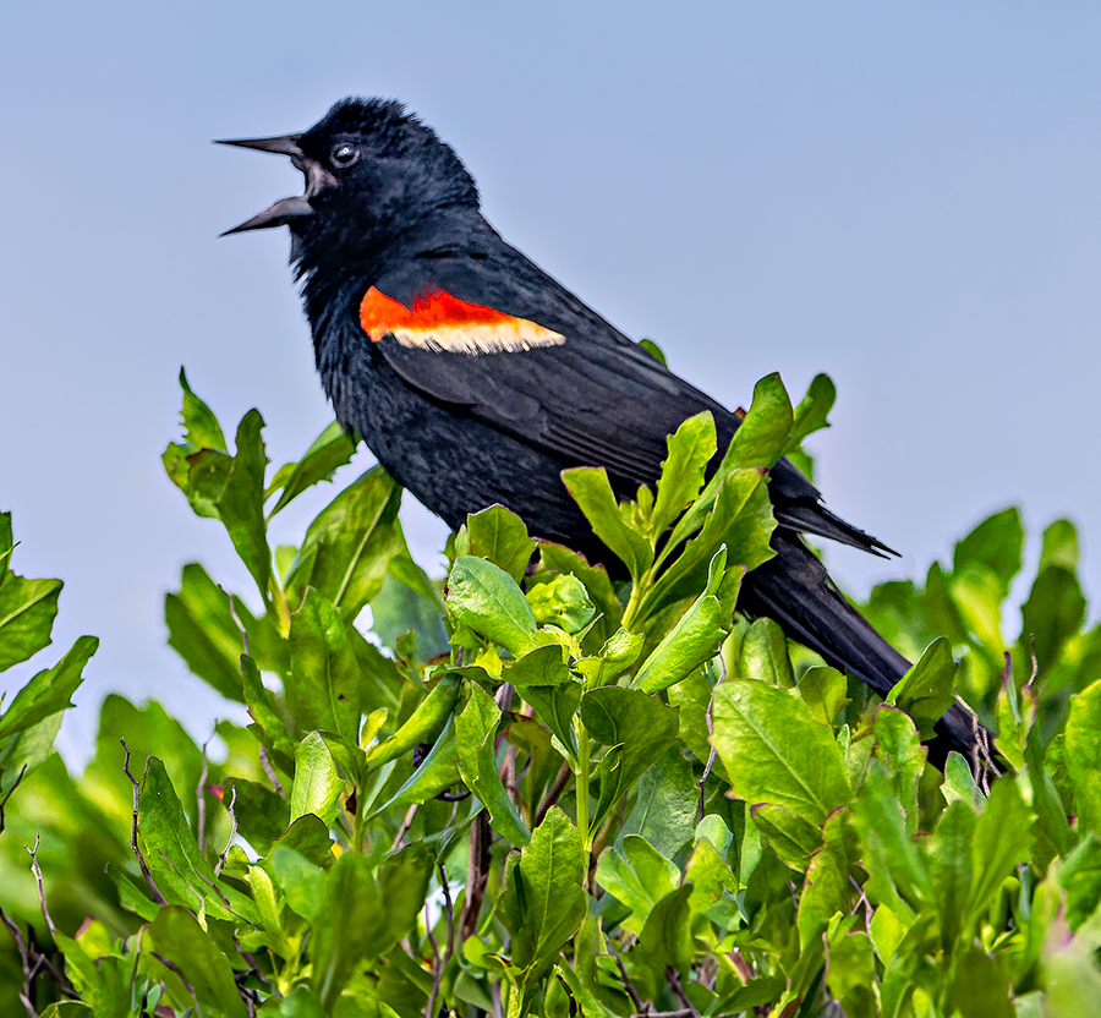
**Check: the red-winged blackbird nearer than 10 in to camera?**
no

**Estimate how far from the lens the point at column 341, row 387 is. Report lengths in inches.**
16.4 in

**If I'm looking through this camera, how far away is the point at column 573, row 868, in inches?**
9.7 in

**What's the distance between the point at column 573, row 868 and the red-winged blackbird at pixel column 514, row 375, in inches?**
7.1 in

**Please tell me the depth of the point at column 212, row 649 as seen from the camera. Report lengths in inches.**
11.9 in

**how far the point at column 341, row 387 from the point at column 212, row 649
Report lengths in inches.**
5.0 in

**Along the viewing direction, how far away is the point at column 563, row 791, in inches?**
11.1 in

